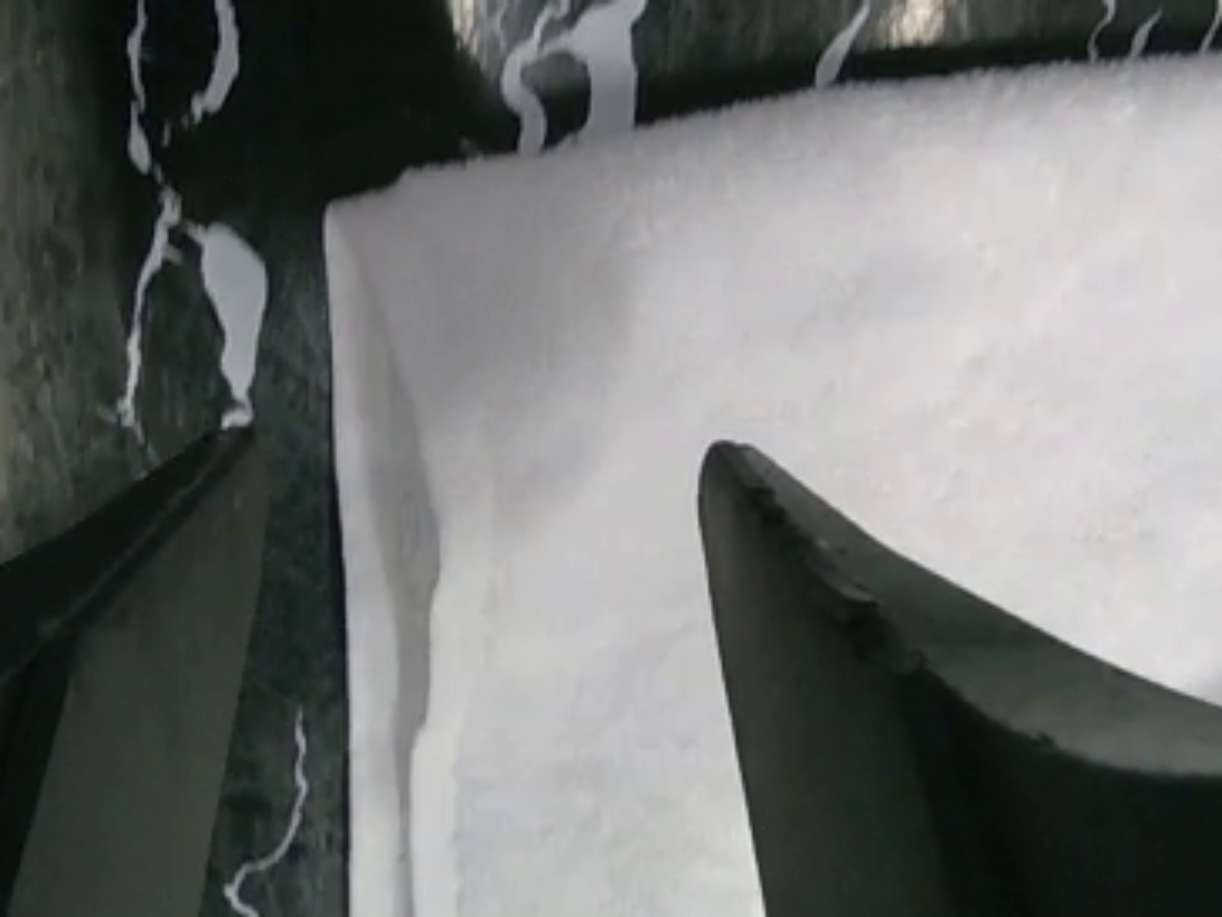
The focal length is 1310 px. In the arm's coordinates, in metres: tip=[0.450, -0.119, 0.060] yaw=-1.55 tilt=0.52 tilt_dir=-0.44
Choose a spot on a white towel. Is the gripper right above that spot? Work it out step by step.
White towel: pixel (1176, 351)
Spot straight below the gripper: (407, 316)
Error right in the picture ~ 0.133 m
Error up in the picture ~ -0.017 m
Picture right, in the arm's axes = (cos(yaw), sin(yaw)) = (cos(-1.55), sin(-1.55)) = (0.021, -1.000)
Picture up, in the arm's axes = (-sin(yaw), cos(yaw)) = (1.000, 0.021)
Move = error right * picture right + error up * picture up = 0.133 * (0.021, -1.000) + (-0.017) * (1.000, 0.021) = (-0.014, -0.133) m
New position = tip + move = (0.450, -0.119) + (-0.014, -0.133) = (0.436, -0.252) m
Distance to move = sqrt((-0.014)**2 + (-0.133)**2) = 0.134 m
Lined up (within 0.02 m)? 0.134 >= 0.02, so no
